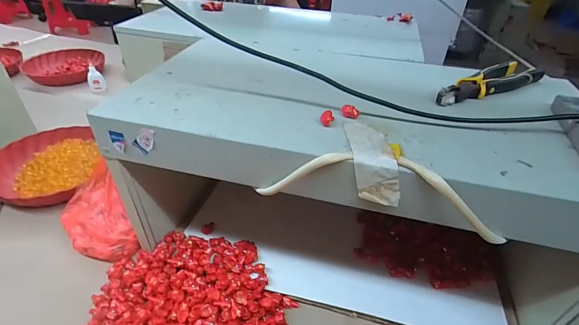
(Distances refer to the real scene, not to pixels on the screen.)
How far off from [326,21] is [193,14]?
0.310 metres

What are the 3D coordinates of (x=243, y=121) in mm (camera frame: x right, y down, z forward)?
(-53, -46, 361)

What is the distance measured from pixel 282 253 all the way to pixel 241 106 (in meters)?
0.310

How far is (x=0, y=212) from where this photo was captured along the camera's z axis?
60.6 cm

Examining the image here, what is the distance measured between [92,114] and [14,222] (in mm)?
446

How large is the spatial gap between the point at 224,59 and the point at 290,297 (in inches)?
14.65

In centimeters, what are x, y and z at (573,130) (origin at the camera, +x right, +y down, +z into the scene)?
(31.9, -3.6, 35.8)

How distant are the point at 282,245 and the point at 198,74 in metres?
0.331

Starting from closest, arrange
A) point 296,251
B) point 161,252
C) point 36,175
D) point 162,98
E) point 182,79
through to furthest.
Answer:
point 162,98 < point 182,79 < point 161,252 < point 296,251 < point 36,175

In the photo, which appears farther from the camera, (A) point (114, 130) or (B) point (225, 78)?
(B) point (225, 78)

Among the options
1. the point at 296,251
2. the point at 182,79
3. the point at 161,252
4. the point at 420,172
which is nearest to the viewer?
the point at 420,172

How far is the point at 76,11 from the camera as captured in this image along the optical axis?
59.53 inches

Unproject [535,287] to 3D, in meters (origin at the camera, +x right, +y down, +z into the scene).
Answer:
(0.366, 0.186, 0.473)

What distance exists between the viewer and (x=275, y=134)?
1.123 feet

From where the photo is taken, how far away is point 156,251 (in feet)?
1.648

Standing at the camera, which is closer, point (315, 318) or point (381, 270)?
point (315, 318)

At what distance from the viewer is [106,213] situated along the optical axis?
528 mm

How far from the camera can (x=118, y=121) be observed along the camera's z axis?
0.363m

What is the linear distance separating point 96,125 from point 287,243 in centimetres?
36.5

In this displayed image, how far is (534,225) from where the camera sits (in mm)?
377

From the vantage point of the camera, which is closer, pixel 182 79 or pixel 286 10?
pixel 182 79

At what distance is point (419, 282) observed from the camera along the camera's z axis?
1.624ft

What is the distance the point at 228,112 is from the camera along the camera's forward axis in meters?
0.377
